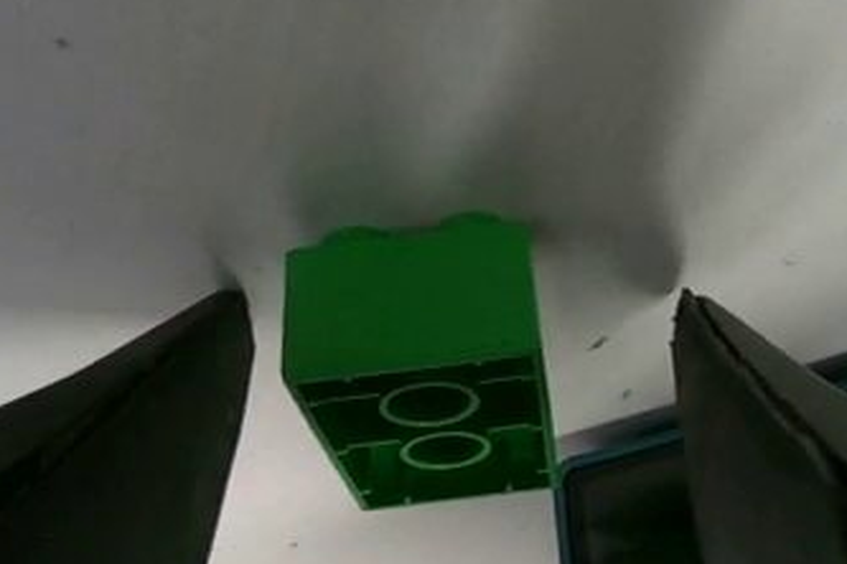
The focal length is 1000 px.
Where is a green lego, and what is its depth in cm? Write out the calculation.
Location: (413, 369)
Endpoints: (286, 377), (541, 347)
Span in the image = sqrt((541 - 286)**2 + (377 - 347)**2) = 257 px
Actual span ~ 3.1 cm
Distance from the camera = focal length * actual span / span in the image = 1000 * 3.1 / 257 = 12.1 cm
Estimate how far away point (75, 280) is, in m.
0.14
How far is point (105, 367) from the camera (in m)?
0.11
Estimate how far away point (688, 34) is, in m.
0.11
